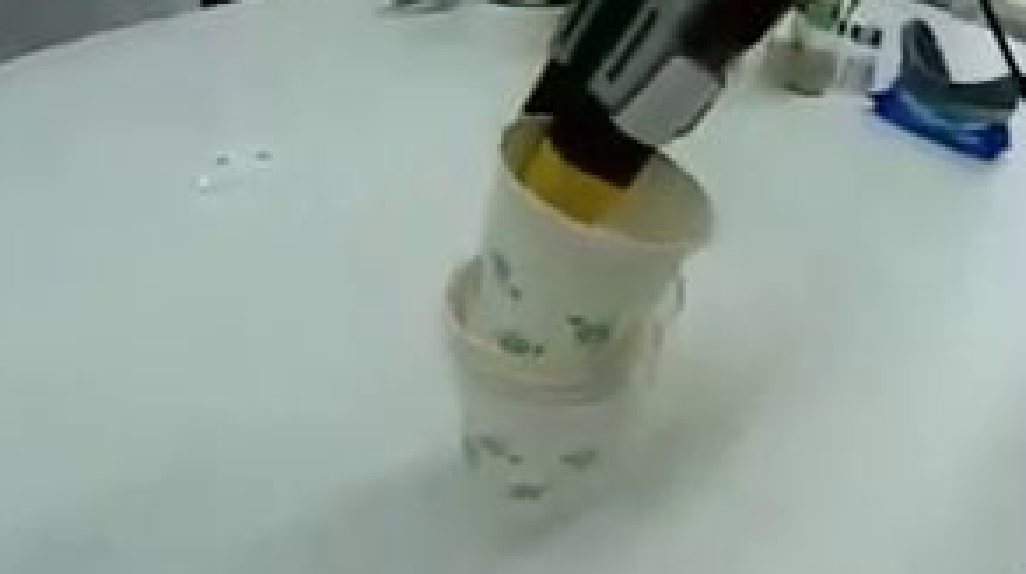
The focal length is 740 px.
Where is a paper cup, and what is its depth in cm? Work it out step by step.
Location: (562, 292)
Edges: (485, 225), (673, 280)
Size in pixels = sqrt((673 - 485)^2 + (280 - 225)^2) = 196 px
True size ≈ 6.5 cm
Depth = focal length * true size / size in pixels = 740 * 6.5 / 196 = 24.5 cm
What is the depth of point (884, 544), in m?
0.303
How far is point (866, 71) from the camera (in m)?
0.843
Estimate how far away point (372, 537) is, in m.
0.296
